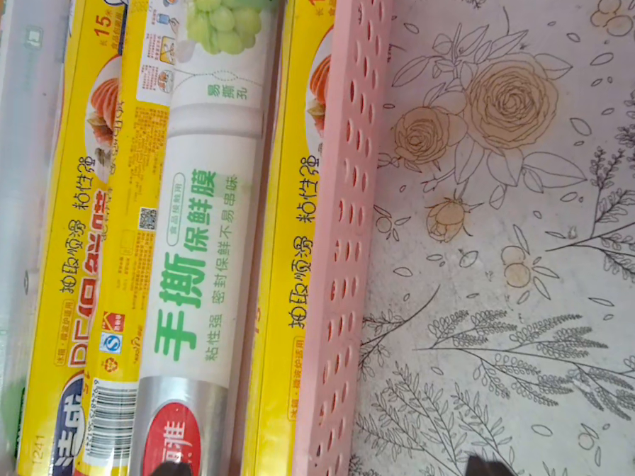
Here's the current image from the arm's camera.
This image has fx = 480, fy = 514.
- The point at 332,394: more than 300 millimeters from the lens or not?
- no
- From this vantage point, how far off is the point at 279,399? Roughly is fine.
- It's roughly 203 millimeters from the lens.
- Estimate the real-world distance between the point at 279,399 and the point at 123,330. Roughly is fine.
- Straight line: 95 millimeters.
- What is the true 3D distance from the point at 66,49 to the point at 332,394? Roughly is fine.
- About 230 millimeters apart.
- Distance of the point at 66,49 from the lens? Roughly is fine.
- Close to 269 millimeters.
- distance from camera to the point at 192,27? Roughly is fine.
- It's about 220 millimeters away.
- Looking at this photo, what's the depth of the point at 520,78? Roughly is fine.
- I'd say 214 millimeters.
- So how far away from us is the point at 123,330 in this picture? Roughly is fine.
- Estimated at 245 millimeters.
